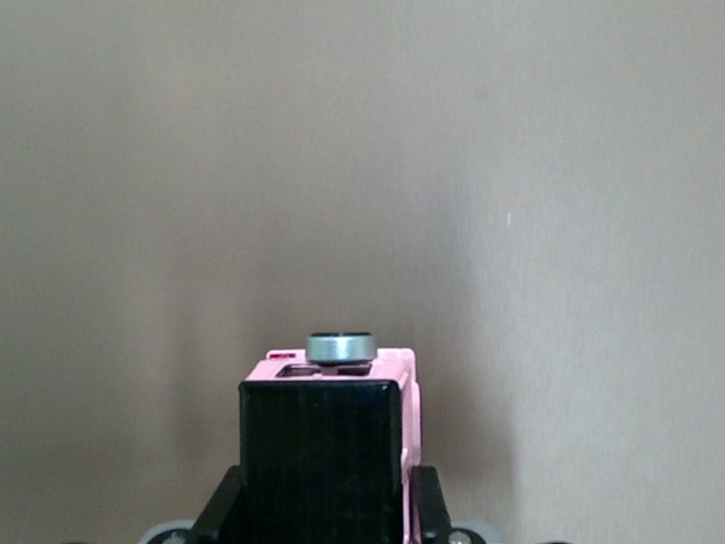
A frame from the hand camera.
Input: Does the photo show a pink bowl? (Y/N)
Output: N
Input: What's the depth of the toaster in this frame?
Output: not in this picture
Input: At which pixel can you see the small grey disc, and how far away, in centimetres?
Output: (342,349), 14.4 centimeters
